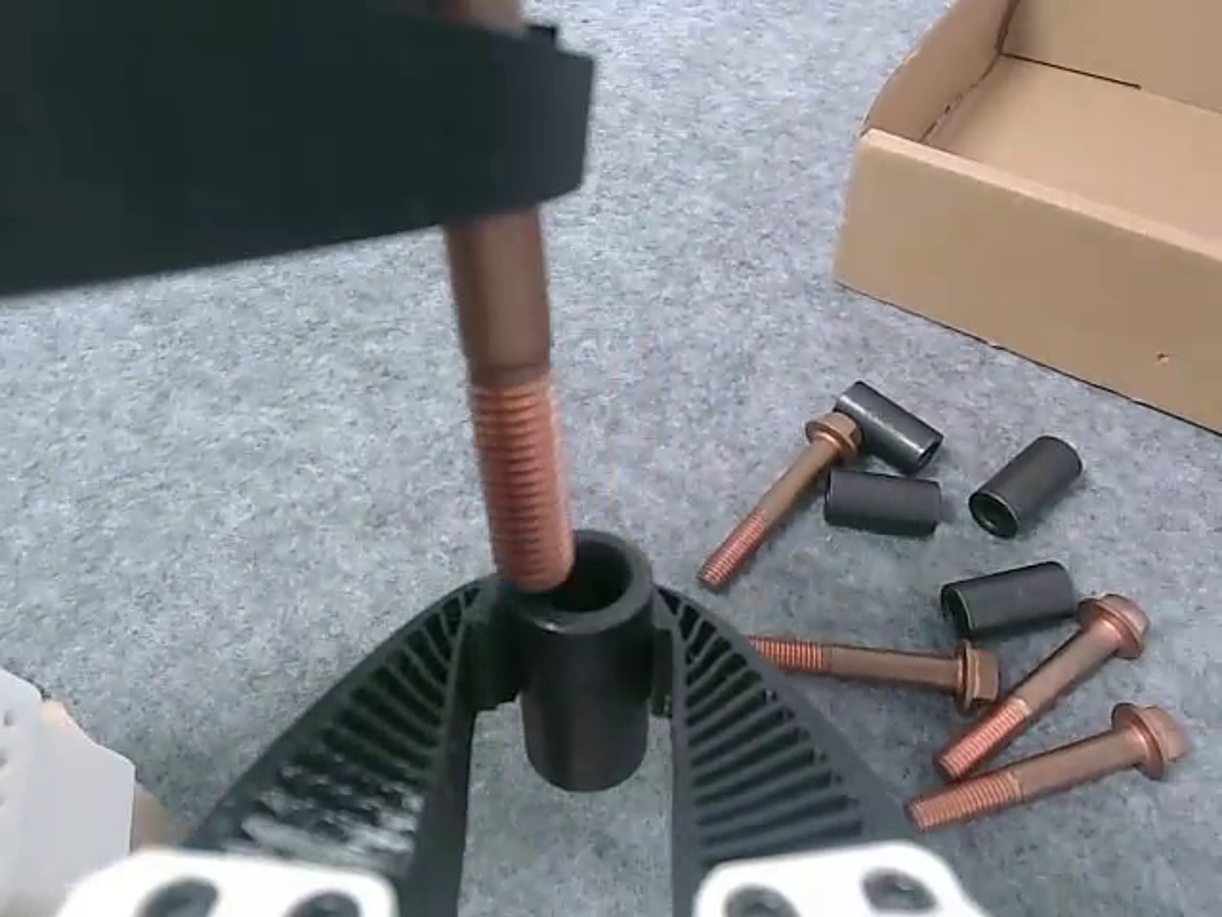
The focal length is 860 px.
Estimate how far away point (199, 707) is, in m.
0.262
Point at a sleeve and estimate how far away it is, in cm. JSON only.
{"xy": [583, 717], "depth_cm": 12.4}
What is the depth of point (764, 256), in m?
0.357
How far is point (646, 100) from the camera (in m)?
0.420
